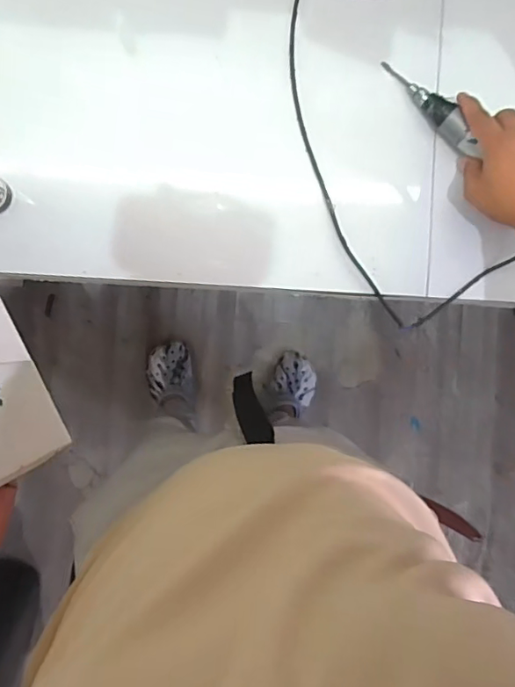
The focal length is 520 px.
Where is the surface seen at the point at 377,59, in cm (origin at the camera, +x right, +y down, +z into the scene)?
(13.5, -32.2, 57.6)

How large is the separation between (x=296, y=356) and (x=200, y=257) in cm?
82.4

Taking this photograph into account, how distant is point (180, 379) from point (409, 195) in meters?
0.834

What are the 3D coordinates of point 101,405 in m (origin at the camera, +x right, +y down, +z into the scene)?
(-0.415, 0.161, 1.373)

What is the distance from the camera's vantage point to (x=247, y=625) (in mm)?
234

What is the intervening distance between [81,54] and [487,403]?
132.6cm

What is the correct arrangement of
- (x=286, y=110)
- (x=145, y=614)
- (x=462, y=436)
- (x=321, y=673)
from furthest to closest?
(x=462, y=436) > (x=286, y=110) > (x=145, y=614) > (x=321, y=673)

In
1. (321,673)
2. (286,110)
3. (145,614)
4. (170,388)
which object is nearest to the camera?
(321,673)

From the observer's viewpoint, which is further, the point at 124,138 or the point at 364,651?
the point at 124,138

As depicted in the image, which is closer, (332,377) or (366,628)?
(366,628)

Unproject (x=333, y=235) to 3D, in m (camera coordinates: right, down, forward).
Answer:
(0.084, -0.122, 0.580)

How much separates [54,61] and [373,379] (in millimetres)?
1108

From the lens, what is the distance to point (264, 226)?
573 millimetres

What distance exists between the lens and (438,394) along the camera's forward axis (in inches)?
57.58

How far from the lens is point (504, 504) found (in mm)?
1502

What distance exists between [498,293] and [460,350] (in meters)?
0.884

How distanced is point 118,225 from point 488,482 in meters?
1.315

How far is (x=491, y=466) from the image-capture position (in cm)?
149.2

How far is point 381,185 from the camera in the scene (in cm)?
62.2

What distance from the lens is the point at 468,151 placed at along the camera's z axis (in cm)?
58.0

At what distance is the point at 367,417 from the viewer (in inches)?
56.37

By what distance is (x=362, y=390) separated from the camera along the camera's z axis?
1.421 m

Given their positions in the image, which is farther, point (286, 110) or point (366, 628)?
point (286, 110)
